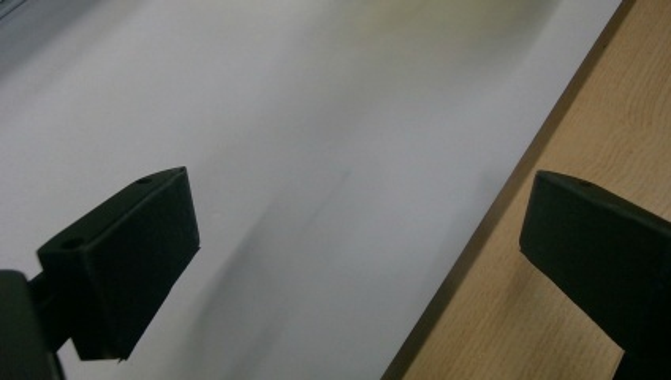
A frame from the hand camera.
From where the picture was taken, the point at x=654, y=255 is about 5.9 cm away.
Of the point at x=200, y=247 and the point at x=163, y=238, nearest the camera position is the point at x=163, y=238.
The vector from the point at x=60, y=160 to the point at x=163, y=238 has a length of 9.8 cm.
Looking through the camera, the point at x=60, y=160 is about 13.9 cm away.
Out of the point at x=461, y=89 and the point at x=163, y=325, the one further from the camera is the point at x=461, y=89.
The point at x=304, y=352 has a depth from the camera of 9.9 cm.
